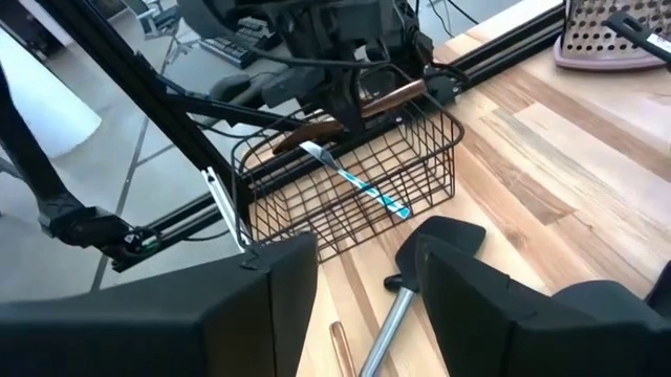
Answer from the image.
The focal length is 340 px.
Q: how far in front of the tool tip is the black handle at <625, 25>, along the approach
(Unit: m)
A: 0.268 m.
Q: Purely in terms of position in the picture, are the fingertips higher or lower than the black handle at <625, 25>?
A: Lower.
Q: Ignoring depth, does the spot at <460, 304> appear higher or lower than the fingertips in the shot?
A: Lower.
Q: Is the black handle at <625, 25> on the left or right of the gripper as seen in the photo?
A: Right.
